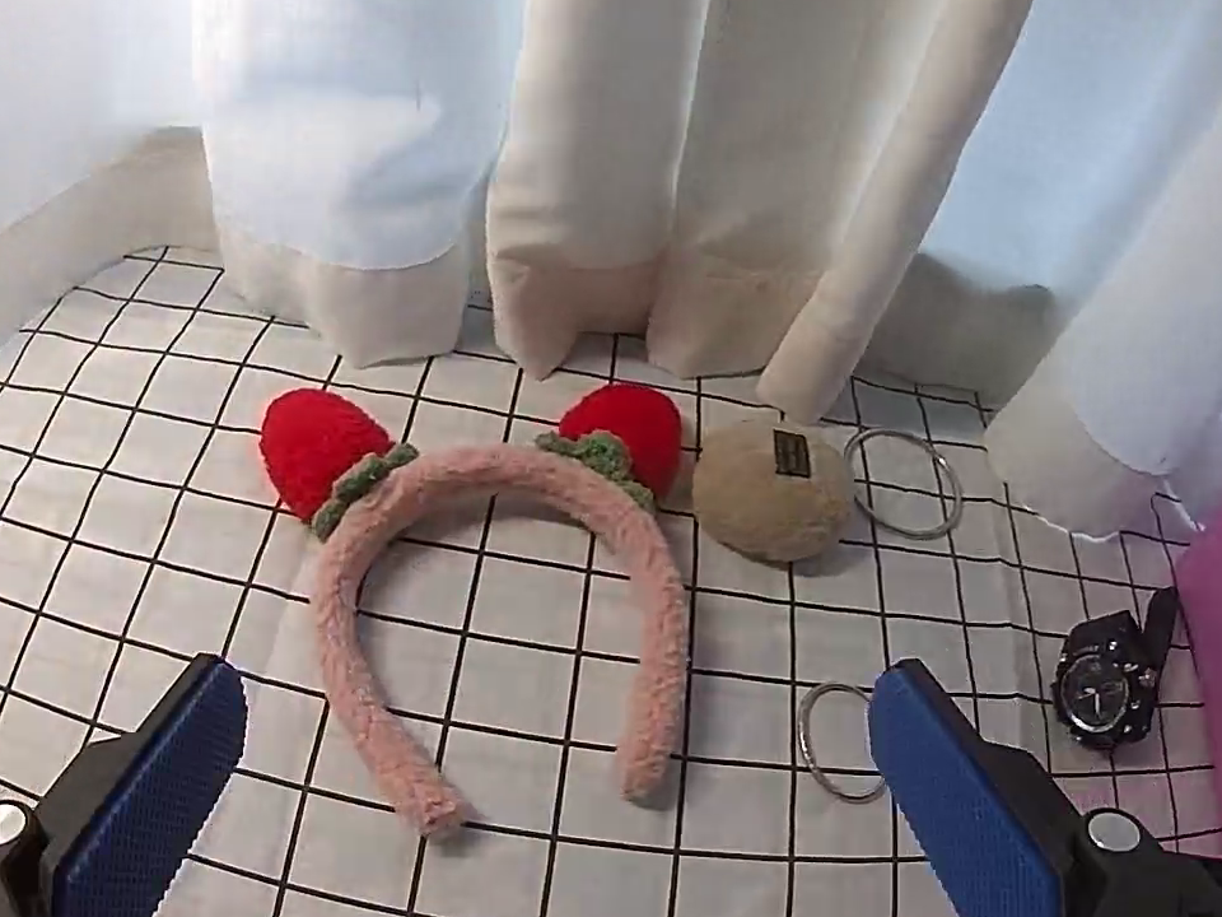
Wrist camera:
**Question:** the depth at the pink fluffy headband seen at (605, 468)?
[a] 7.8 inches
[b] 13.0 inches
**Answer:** b

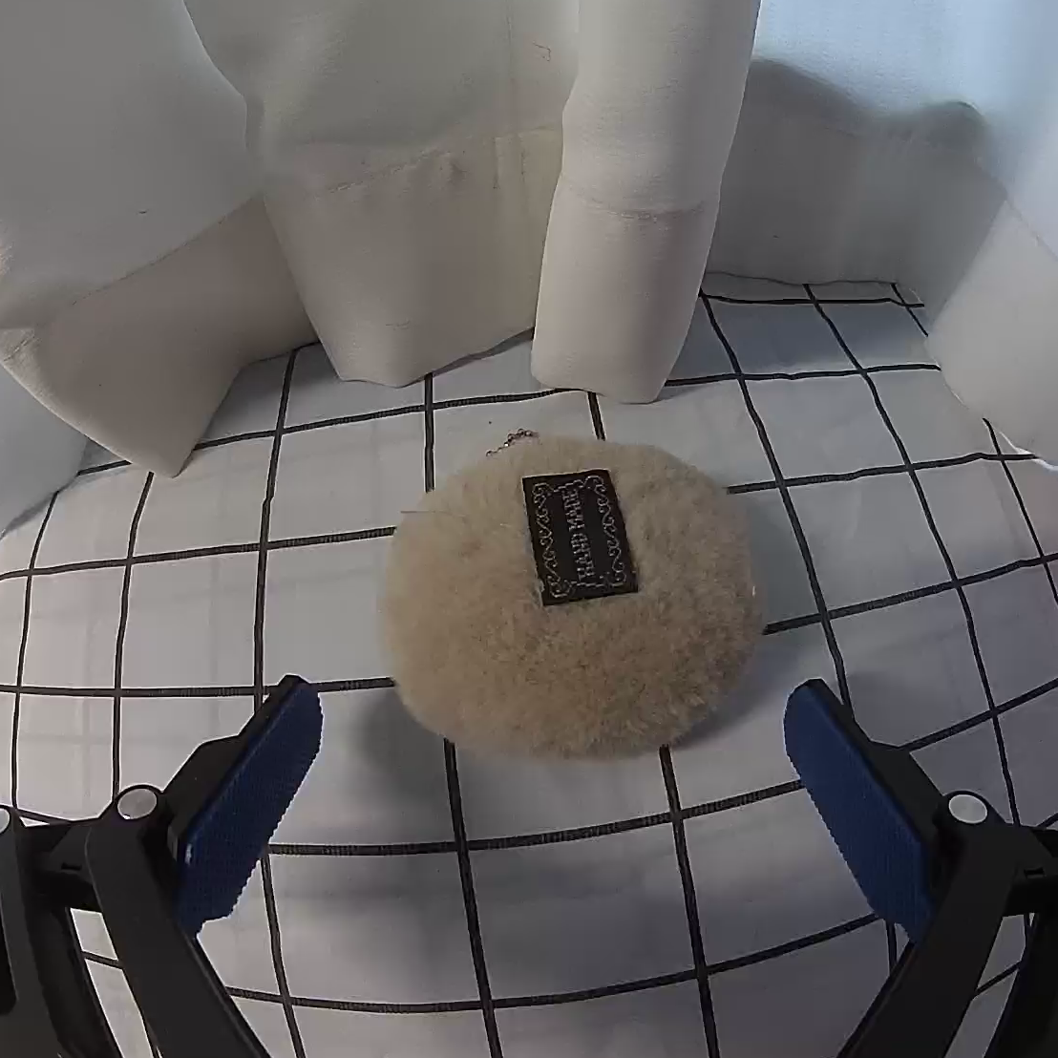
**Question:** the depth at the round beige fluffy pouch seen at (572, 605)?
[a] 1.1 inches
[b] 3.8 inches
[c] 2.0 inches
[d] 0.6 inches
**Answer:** b

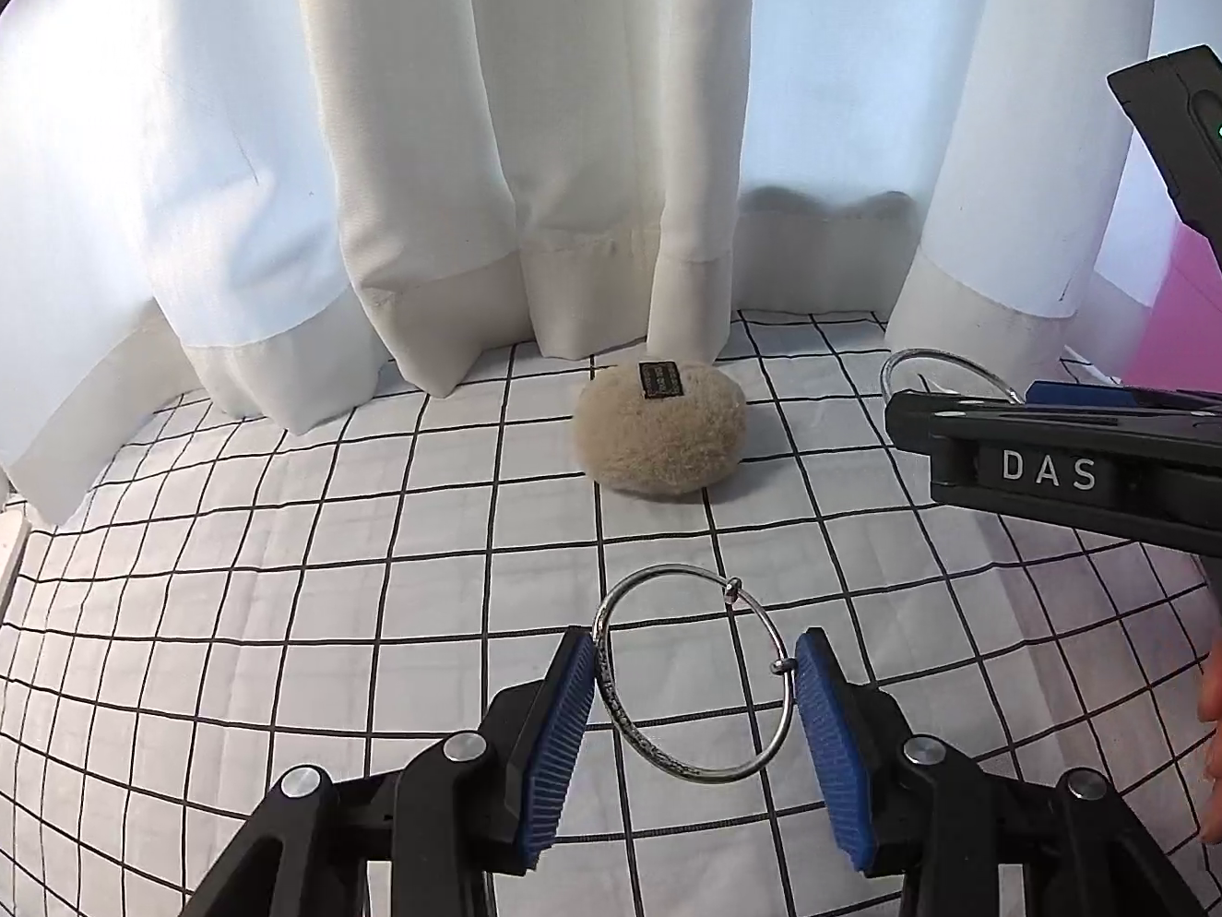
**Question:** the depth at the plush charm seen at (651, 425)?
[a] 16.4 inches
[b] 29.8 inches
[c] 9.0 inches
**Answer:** c

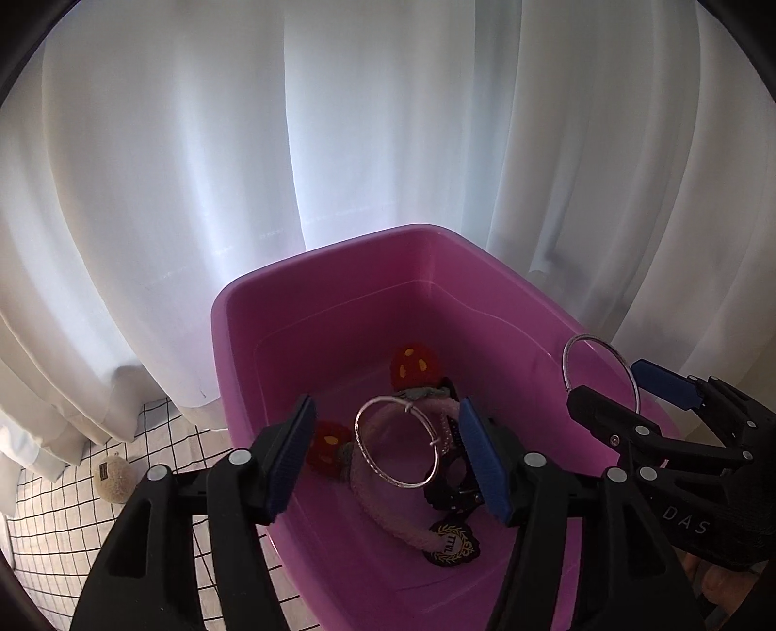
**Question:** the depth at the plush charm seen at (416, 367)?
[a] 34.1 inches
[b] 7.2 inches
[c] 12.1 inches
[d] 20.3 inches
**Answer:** c

